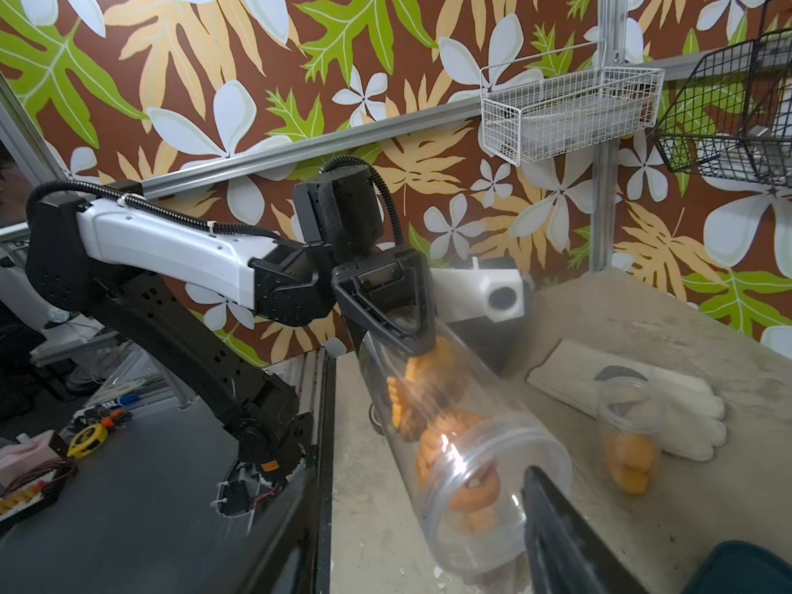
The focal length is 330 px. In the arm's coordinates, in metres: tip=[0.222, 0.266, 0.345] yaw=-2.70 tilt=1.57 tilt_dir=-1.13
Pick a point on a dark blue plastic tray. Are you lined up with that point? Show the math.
Dark blue plastic tray: pixel (742, 568)
Where the gripper would land if lowered straight down: (439, 556)
Offset right in the picture: about 0.249 m
Offset up in the picture: about 0.113 m, after correcting for the viewing angle (in raw pixels, the point is below the landing spot)
Picture right, in the arm's axes = (cos(yaw), sin(yaw)) = (cos(-2.70), sin(-2.70)) = (-0.904, -0.427)
Picture up, in the arm's axes = (-sin(yaw), cos(yaw)) = (0.427, -0.904)
Move = offset right * picture right + offset up * picture up = 0.249 * (-0.904, -0.427) + 0.113 * (0.427, -0.904) = (-0.177, -0.208) m
New position = tip + move = (0.222, 0.266) + (-0.177, -0.208) = (0.045, 0.058) m
Distance to move = sqrt((-0.177)^2 + (-0.208)^2) = 0.273 m
Lined up (within 0.02 m)? 0.273 >= 0.02, so no
